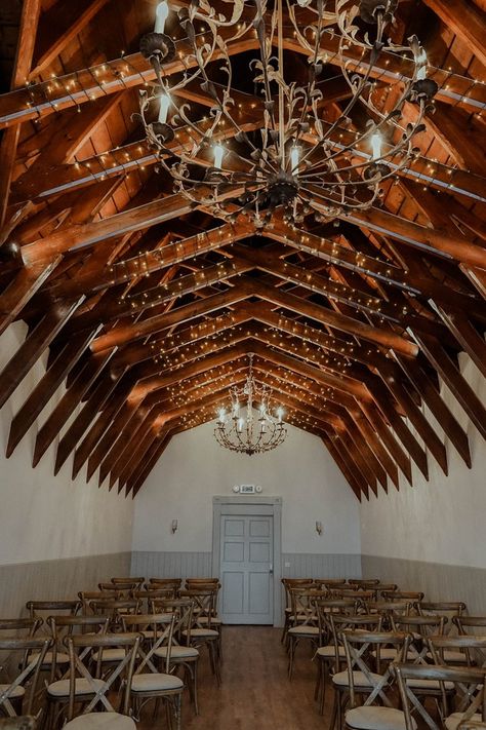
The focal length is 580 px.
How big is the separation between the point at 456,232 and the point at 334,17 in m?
2.48

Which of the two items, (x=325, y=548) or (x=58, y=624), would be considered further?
(x=325, y=548)

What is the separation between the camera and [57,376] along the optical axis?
6371 mm

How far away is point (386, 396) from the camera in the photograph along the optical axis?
9.03 metres

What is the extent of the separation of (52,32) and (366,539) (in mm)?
10919

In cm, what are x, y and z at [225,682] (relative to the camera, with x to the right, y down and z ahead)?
(-22, 387, 711)

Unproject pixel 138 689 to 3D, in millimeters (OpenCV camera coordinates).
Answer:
(-782, 2434, 4367)

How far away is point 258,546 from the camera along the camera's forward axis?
12.6 m

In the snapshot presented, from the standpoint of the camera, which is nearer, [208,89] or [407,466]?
[208,89]

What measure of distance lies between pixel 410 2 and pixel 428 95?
2.16 m

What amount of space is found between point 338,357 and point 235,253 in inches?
108

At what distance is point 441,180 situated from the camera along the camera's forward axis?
430 centimetres

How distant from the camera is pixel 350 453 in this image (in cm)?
1168

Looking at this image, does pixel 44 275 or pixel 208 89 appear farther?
pixel 44 275

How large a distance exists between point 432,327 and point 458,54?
3.01 metres

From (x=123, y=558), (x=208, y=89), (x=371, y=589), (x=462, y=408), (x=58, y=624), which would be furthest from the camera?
(x=123, y=558)

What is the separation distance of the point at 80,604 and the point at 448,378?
4.63 m

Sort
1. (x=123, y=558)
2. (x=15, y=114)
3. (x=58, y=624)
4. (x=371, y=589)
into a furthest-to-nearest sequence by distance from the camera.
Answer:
(x=123, y=558), (x=371, y=589), (x=58, y=624), (x=15, y=114)

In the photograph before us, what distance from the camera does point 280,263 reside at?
22.8 ft

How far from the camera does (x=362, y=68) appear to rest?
3943mm

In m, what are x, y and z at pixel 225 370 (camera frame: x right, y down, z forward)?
(-0.34, 0.10, 10.91)

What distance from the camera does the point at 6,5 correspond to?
3613mm

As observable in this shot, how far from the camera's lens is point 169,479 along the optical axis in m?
12.9
